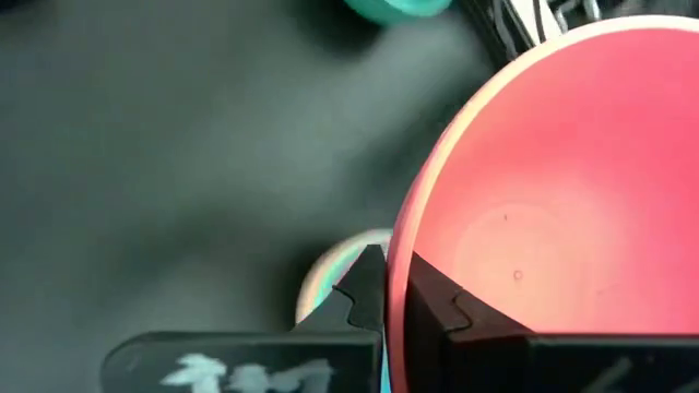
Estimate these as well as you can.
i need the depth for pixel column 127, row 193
27.1 cm.
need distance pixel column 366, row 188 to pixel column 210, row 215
16.0 cm.
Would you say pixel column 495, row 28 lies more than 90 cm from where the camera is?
No.
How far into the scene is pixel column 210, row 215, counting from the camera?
30.1 cm.
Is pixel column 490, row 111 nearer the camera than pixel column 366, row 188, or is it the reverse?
Pixel column 490, row 111.
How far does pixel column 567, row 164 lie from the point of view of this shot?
14.1 cm.
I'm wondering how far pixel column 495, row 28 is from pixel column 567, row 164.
42.1 cm.
